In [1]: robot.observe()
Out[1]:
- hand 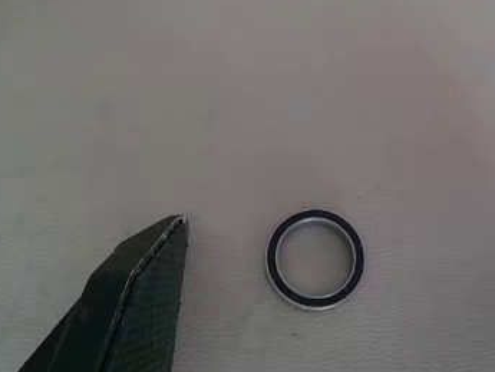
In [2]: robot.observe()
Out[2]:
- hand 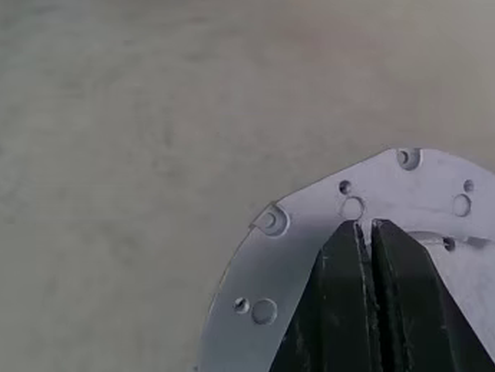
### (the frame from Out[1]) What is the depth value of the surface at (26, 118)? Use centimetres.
12.2 centimetres

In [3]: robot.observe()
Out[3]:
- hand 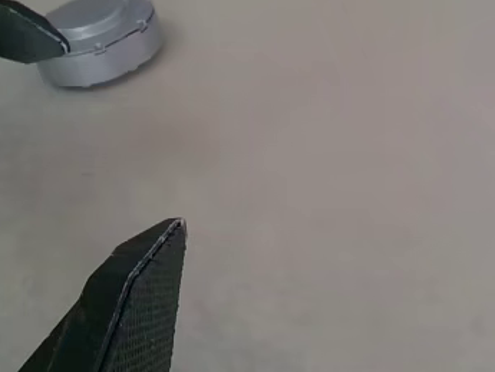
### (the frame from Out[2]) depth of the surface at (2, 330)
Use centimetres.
18.8 centimetres

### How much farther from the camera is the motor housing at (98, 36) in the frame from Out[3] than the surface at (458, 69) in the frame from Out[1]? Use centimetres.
22.8 centimetres

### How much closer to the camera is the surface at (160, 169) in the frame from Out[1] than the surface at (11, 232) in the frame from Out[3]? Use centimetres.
17.1 centimetres

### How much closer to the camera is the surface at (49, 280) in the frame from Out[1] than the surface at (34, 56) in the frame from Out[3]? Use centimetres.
13.7 centimetres

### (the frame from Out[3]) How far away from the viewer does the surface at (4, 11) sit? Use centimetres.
24.2 centimetres

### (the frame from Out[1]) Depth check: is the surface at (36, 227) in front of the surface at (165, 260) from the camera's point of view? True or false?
False

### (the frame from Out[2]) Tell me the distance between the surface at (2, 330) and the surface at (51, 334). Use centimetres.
1.6 centimetres

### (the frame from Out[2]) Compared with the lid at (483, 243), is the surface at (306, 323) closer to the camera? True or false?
True

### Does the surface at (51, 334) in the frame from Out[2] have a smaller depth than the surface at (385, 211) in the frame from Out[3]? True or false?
True

